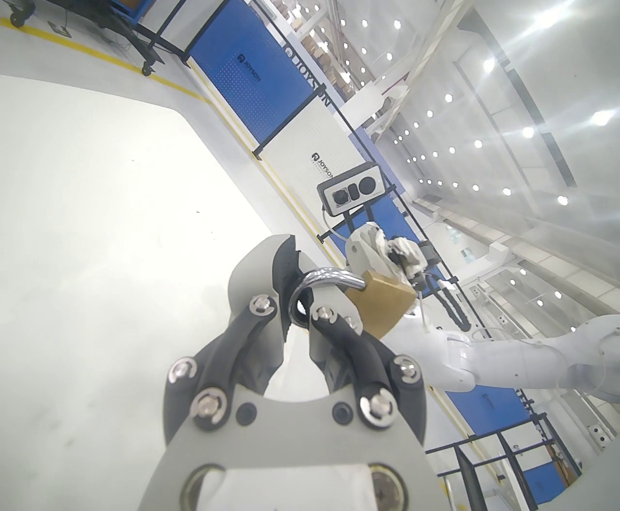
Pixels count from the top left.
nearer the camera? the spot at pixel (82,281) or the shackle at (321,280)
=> The shackle at (321,280).
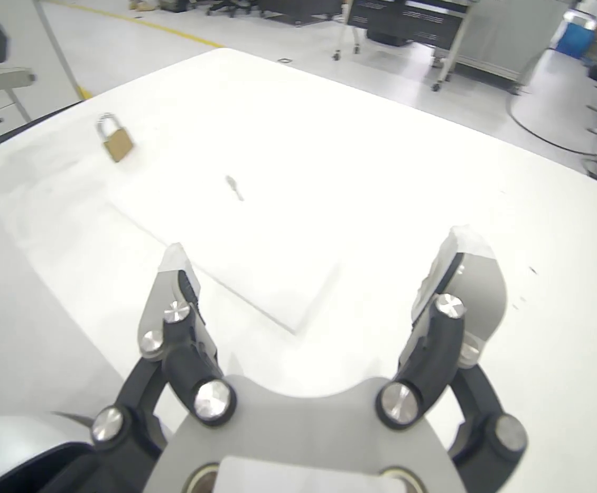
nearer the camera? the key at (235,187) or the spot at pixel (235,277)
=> The spot at pixel (235,277).
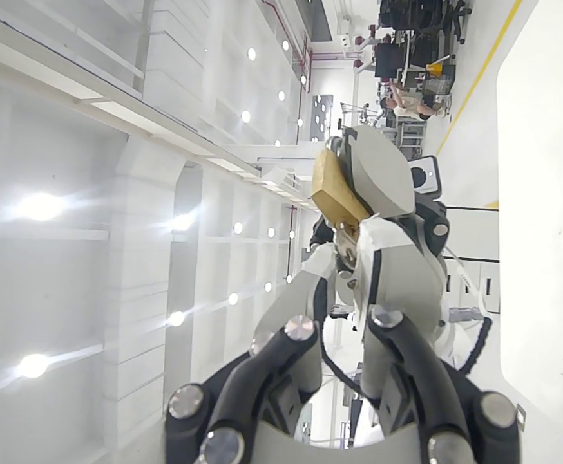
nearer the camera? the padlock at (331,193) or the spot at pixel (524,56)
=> The padlock at (331,193).
